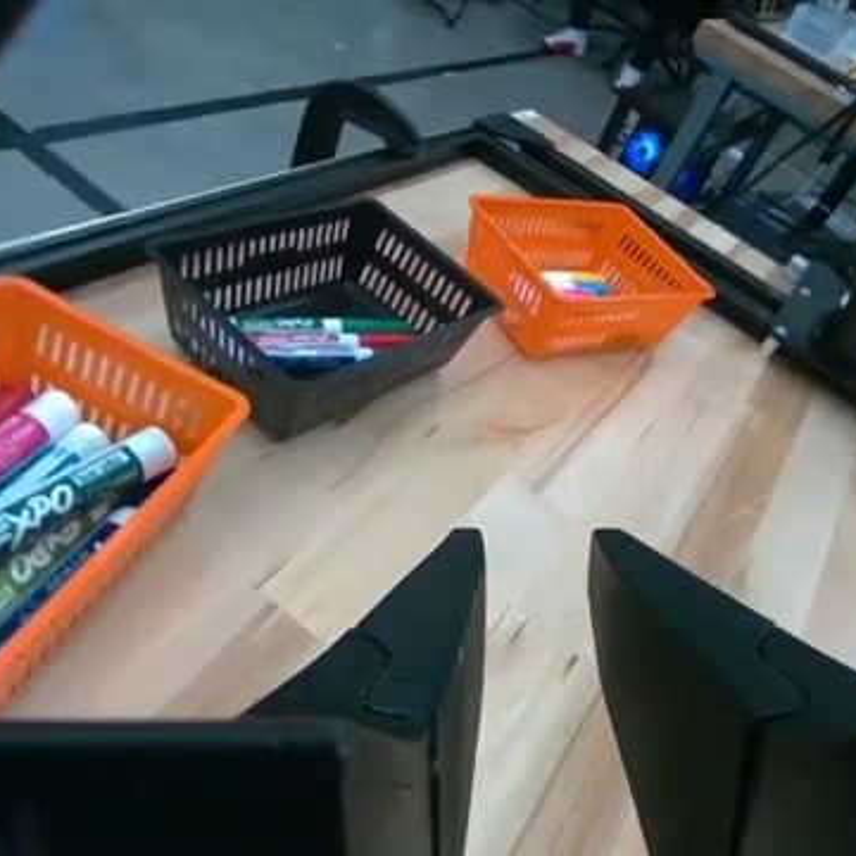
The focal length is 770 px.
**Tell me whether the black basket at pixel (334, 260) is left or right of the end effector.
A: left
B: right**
A

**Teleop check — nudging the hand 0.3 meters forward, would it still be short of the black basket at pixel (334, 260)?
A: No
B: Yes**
B

